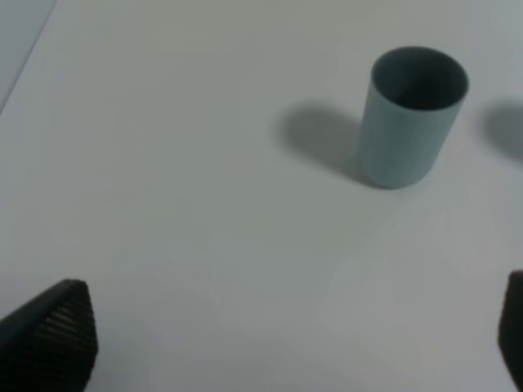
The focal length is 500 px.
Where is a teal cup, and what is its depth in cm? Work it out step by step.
Location: (418, 89)
Endpoints: (375, 182), (433, 50)
Span in the image = √((433 - 375)² + (182 - 50)²) = 144 px
Real span ≈ 11.2 cm
Distance from the camera = focal length · real span / span in the image = 500 · 11.2 / 144 = 38.9 cm
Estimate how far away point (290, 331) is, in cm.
34.4
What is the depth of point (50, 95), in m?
0.494
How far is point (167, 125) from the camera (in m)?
0.465
